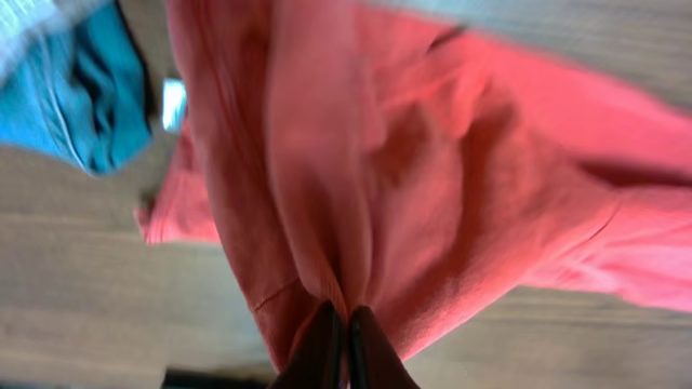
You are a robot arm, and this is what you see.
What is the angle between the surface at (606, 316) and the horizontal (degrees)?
0

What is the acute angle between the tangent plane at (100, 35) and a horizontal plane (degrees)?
25

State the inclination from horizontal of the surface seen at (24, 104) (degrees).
9

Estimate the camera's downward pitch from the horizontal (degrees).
56

